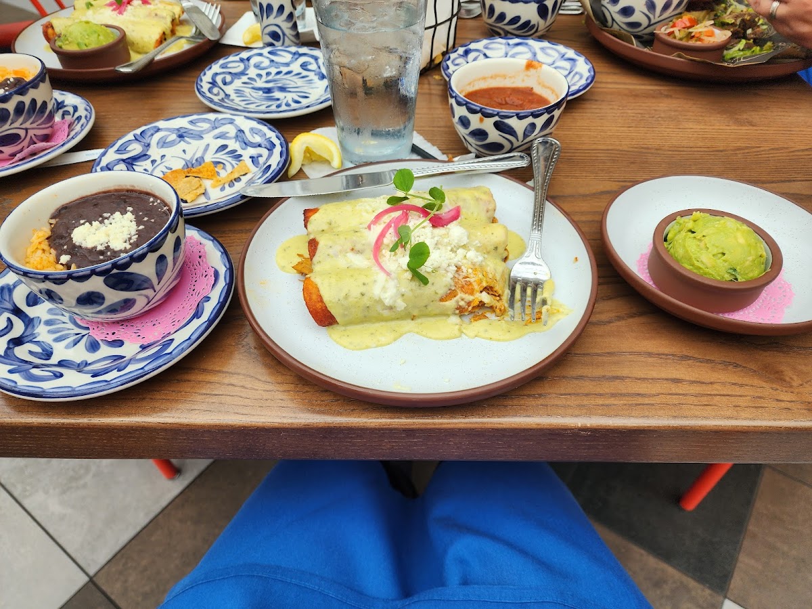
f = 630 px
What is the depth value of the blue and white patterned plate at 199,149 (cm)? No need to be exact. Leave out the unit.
62

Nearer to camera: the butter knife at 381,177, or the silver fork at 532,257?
silver fork

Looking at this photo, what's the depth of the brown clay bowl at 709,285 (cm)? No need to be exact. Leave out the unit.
44

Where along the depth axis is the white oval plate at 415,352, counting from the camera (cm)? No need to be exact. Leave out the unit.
44

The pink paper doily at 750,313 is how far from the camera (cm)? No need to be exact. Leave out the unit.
47

